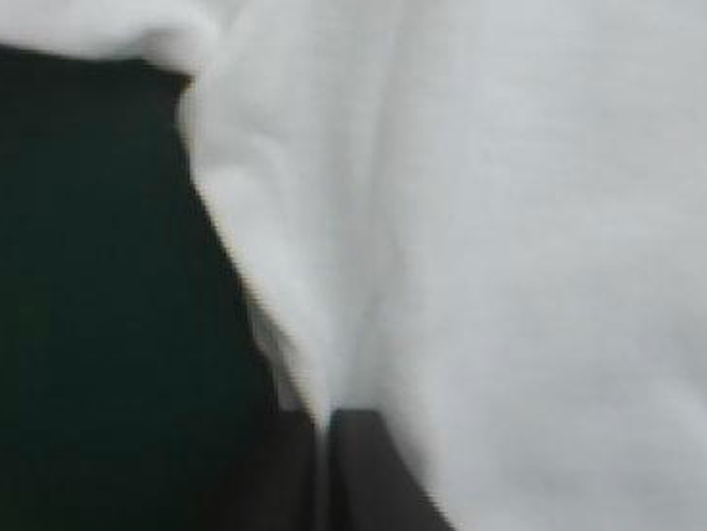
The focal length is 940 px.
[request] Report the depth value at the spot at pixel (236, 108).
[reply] 4.8 in
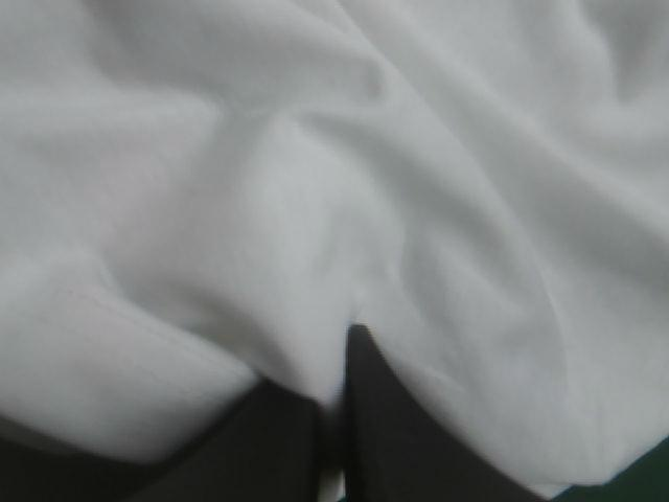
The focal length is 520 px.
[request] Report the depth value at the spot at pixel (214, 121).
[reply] 4.2 in
